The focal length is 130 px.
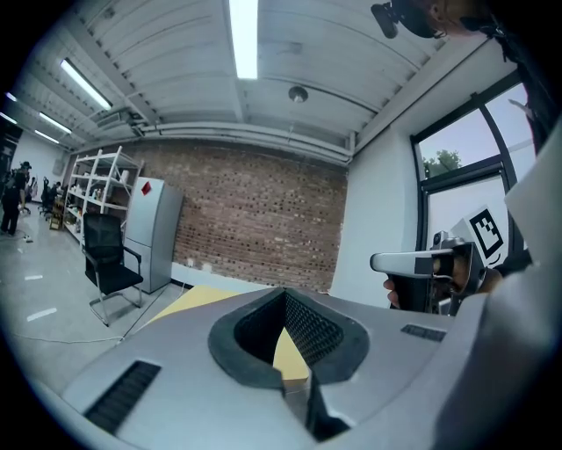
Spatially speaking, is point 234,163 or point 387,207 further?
point 234,163

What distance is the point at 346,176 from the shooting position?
209.5 cm

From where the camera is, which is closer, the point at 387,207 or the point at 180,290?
the point at 387,207

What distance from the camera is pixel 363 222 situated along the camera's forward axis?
1.56 meters

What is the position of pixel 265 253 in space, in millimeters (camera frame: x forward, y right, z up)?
(1885, -244, -434)

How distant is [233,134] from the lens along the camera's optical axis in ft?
5.46

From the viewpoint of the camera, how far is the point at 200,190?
1814mm

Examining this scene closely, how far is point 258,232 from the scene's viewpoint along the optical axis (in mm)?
1890

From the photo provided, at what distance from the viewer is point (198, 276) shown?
1.74 m

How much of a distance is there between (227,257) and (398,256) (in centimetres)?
198.9

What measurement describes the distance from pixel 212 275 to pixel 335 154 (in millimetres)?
2571

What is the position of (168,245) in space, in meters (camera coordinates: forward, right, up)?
(1.539, -1.640, -0.315)

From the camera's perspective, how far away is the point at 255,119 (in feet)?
5.79

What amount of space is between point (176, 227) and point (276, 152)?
6.407 ft

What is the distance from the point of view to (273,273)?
73.97 inches

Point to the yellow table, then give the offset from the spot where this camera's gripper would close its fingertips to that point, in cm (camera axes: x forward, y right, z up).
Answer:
(206, 297), offset (52.1, -43.5, -36.4)

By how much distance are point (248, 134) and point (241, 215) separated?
119.6 centimetres

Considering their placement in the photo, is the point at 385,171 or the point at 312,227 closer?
the point at 385,171
